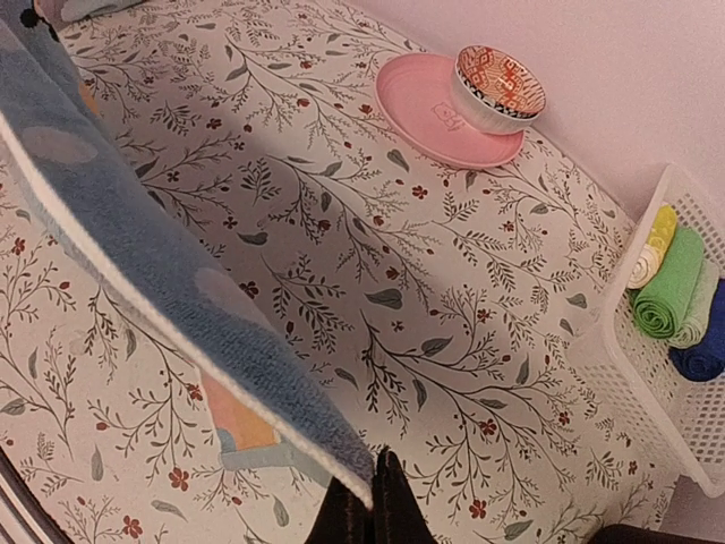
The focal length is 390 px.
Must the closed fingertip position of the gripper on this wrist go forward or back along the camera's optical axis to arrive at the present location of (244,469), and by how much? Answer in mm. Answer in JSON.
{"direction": "forward", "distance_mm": 167}

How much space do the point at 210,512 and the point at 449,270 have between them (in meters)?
0.30

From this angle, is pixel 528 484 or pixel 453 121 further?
pixel 453 121

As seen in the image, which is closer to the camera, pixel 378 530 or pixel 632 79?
pixel 378 530

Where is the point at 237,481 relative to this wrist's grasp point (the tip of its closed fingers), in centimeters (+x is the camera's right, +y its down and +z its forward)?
(-10.0, 11.1, 16.4)

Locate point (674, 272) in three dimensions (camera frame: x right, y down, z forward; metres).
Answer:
(0.365, 0.004, 0.354)

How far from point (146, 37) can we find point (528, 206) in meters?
0.56

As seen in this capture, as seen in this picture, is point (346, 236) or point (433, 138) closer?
point (346, 236)

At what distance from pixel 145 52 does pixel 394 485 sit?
1.843ft

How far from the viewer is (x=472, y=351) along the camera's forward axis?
1.113 feet

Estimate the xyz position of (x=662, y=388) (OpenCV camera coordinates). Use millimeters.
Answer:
(369, 147, 365)

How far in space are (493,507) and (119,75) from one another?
2.086 ft

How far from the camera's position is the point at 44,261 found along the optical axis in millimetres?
282

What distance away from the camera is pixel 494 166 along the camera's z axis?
437mm

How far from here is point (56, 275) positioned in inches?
11.04

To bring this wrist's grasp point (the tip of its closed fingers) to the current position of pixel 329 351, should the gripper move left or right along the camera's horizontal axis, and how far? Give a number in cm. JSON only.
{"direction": "left", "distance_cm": 3.1}

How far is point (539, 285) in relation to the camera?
15.12 inches

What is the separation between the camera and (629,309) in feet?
1.29

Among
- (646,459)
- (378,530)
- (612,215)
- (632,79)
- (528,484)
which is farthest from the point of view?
(612,215)

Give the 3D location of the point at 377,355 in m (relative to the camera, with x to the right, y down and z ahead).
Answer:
(0.011, 0.072, 0.321)

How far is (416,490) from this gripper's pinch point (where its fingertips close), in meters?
0.23

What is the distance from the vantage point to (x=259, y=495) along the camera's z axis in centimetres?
25.6

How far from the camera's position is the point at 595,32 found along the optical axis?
0.35 meters

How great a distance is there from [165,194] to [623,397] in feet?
1.55

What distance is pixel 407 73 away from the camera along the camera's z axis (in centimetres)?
45.6

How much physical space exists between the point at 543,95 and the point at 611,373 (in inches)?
12.72

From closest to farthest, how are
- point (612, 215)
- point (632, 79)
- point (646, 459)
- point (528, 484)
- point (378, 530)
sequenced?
1. point (378, 530)
2. point (528, 484)
3. point (646, 459)
4. point (632, 79)
5. point (612, 215)
